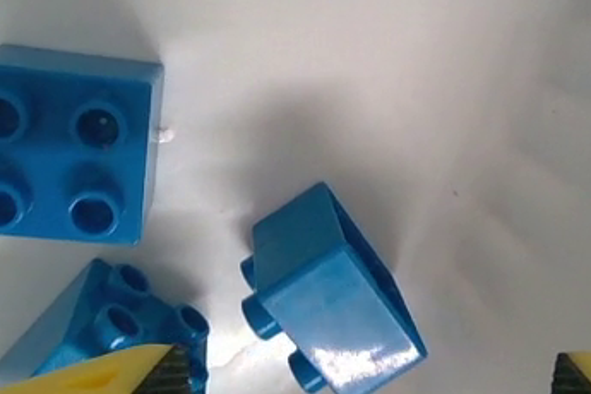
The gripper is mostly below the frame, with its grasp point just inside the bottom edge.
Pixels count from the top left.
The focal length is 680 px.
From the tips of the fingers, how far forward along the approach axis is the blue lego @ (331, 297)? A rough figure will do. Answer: 3 centimeters
